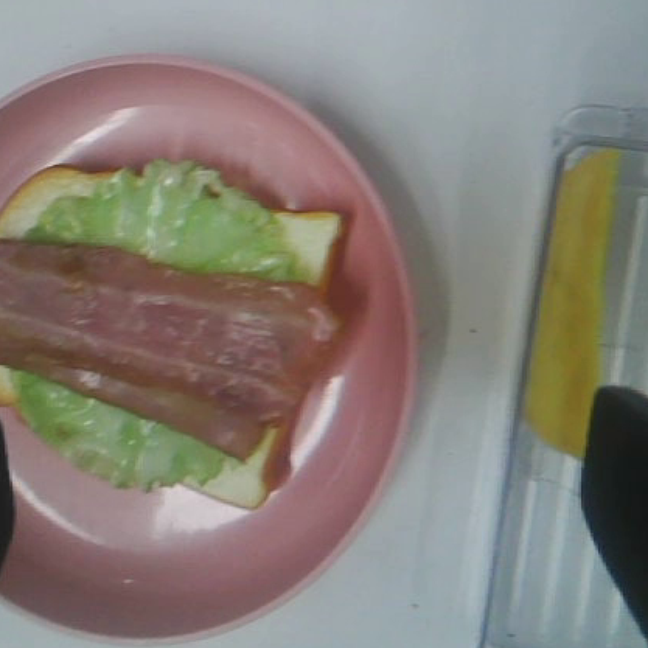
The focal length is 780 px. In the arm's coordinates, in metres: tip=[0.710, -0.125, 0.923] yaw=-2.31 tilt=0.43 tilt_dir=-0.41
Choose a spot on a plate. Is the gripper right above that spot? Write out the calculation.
Plate: pixel (174, 563)
Spot straight below the gripper: (338, 356)
Offset right in the picture ≈ -0.062 m
Offset up in the picture ≈ -0.079 m
Picture right, in the arm's axes = (cos(yaw), sin(yaw)) = (cos(-2.31), sin(-2.31)) = (-0.674, -0.739)
Picture up, in the arm's axes = (-sin(yaw), cos(yaw)) = (0.739, -0.674)
Move = offset right · picture right + offset up · picture up = -0.062 · (-0.674, -0.739) + (-0.079) · (0.739, -0.674) = (-0.017, 0.099) m
Target = tip + move = (0.710, -0.125) + (-0.017, 0.099) = (0.693, -0.026) m
Distance to move = √((-0.017)² + 0.099²) = 0.100 m
Lined up (within 0.02 m)? 0.100 ≥ 0.02, so no
